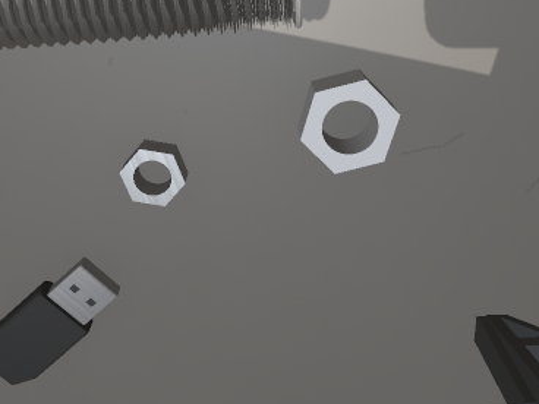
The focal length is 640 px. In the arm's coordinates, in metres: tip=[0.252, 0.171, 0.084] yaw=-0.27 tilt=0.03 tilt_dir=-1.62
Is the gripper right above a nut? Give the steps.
Nut: pixel (148, 188)
Where the gripper would land: (186, 211)
Gap right in the image ≈ -0.008 m
Gap up in the image ≈ 0.008 m
Image right, in the arm's axes = (cos(yaw), sin(yaw)) = (cos(-0.27), sin(-0.27)) = (0.964, -0.267)
Image up, in the arm's axes = (-sin(yaw), cos(yaw)) = (0.267, 0.964)
Move = gap right × image right + gap up × image up = -0.008 × (0.964, -0.267) + 0.008 × (0.267, 0.964) = (-0.006, 0.010) m
Target = tip + move = (0.252, 0.171) + (-0.006, 0.010) = (0.246, 0.181) m
Distance to move = √((-0.006)² + 0.010²) = 0.012 m
Lined up (within 0.02 m)? 0.012 < 0.02, so yes
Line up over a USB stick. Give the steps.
USB stick: pixel (47, 324)
Where the gripper would land: (186, 211)
Gap right in the image ≈ -0.034 m
Gap up in the image ≈ -0.026 m
Image right, in the arm's axes = (cos(yaw), sin(yaw)) = (cos(-0.27), sin(-0.27)) = (0.964, -0.267)
Image up, in the arm's axes = (-sin(yaw), cos(yaw)) = (0.267, 0.964)
Move = gap right × image right + gap up × image up = -0.034 × (0.964, -0.267) + (-0.026) × (0.267, 0.964) = (-0.040, -0.016) m
Target = tip + move = (0.252, 0.171) + (-0.040, -0.016) = (0.212, 0.155) m
Distance to move = √((-0.040)² + (-0.016)²) = 0.043 m
Lined up before the move (within 0.02 m)? 0.043 ≥ 0.02, so no
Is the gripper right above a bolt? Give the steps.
Bolt: pixel (88, 3)
Where the gripper would land: (186, 211)
Gap right in the image ≈ -0.013 m
Gap up in the image ≈ 0.052 m
Image right, in the arm's axes = (cos(yaw), sin(yaw)) = (cos(-0.27), sin(-0.27)) = (0.964, -0.267)
Image up, in the arm's axes = (-sin(yaw), cos(yaw)) = (0.267, 0.964)
Move = gap right × image right + gap up × image up = -0.013 × (0.964, -0.267) + 0.052 × (0.267, 0.964) = (0.001, 0.054) m
Target = tip + move = (0.252, 0.171) + (0.001, 0.054) = (0.253, 0.225) m
Distance to move = √(0.001² + 0.054²) = 0.054 m
Lined up (within 0.02 m)? 0.054 ≥ 0.02, so no
